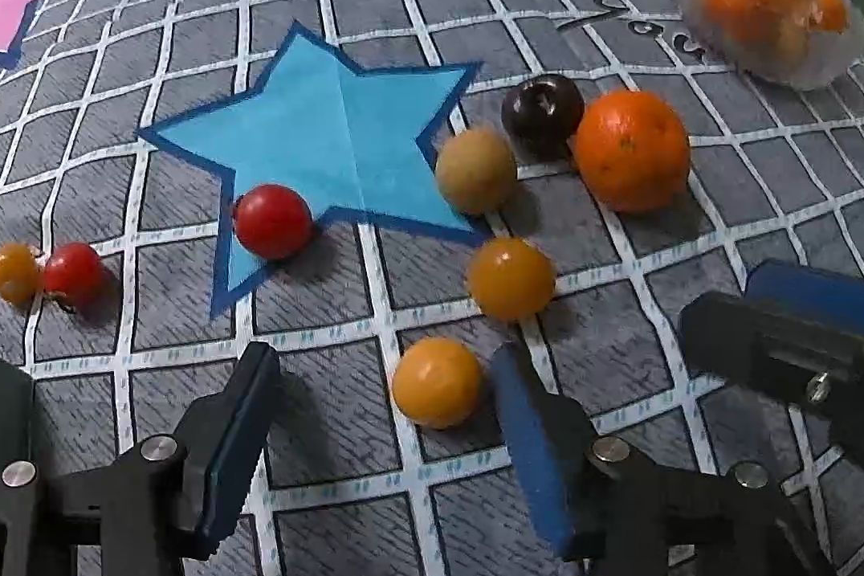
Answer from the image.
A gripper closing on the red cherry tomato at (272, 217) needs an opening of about 0.021 metres.
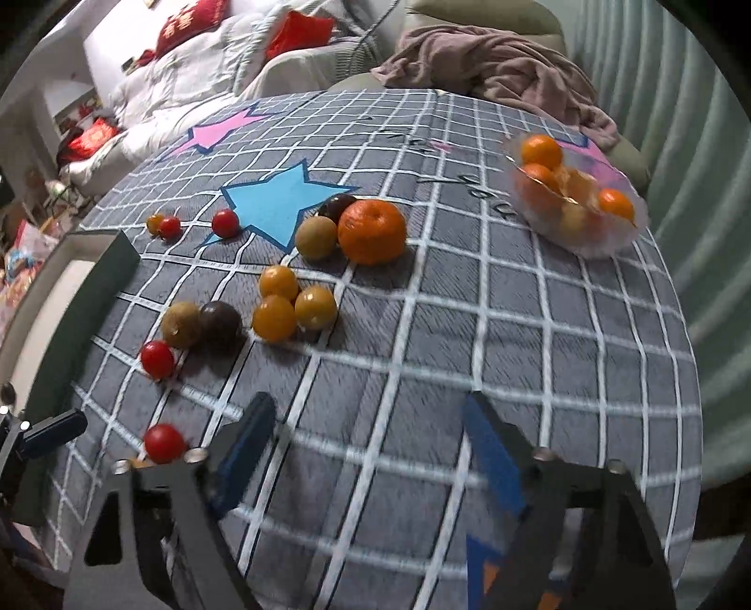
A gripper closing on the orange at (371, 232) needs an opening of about 0.037 metres.
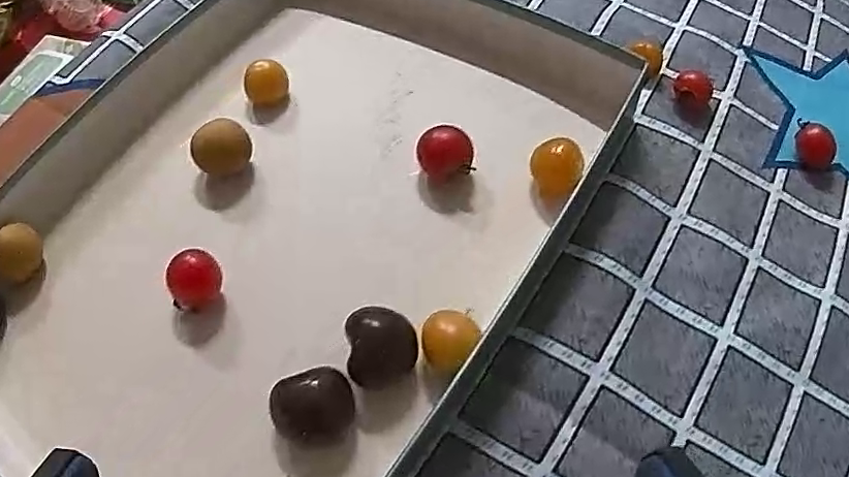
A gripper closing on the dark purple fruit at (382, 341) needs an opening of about 0.022 metres.
